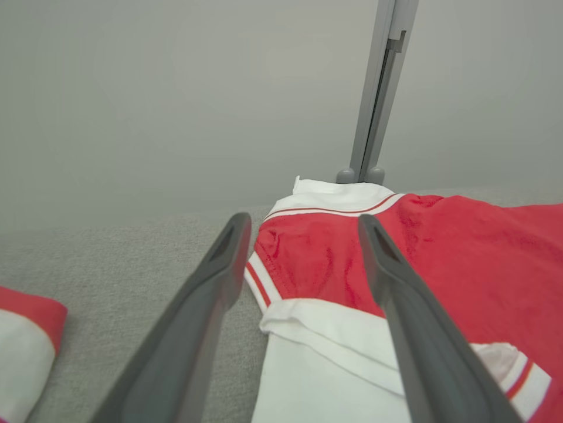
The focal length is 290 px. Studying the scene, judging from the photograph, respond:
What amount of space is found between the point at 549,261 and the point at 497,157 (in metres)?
0.551

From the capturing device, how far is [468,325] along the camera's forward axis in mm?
173

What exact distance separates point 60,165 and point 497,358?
646mm

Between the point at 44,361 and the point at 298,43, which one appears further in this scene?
the point at 298,43

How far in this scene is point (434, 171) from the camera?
0.639 m

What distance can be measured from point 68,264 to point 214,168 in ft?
1.150

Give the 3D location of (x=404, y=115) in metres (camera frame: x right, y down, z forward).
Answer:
(0.247, -0.192, 0.547)

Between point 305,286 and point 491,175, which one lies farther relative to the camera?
point 491,175

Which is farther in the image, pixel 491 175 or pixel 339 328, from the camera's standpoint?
pixel 491 175

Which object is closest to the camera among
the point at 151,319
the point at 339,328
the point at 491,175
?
the point at 339,328

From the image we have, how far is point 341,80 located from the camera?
49.3 centimetres

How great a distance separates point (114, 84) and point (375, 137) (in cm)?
46.4

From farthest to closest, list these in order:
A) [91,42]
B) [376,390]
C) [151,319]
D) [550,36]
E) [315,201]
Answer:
[550,36] > [91,42] > [315,201] > [151,319] > [376,390]

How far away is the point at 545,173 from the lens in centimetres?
68.0

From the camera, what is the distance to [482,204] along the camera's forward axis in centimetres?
25.3

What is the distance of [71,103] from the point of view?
468 mm

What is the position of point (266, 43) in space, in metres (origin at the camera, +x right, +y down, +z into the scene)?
(-0.022, -0.263, 0.446)

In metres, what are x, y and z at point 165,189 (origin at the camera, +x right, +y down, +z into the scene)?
(-0.220, -0.043, 0.582)

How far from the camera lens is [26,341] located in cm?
15.9

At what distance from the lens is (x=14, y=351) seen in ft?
0.506

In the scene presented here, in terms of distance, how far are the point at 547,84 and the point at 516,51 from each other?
0.417 feet

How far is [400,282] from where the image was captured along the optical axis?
7.2 cm

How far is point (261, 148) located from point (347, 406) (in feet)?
1.553
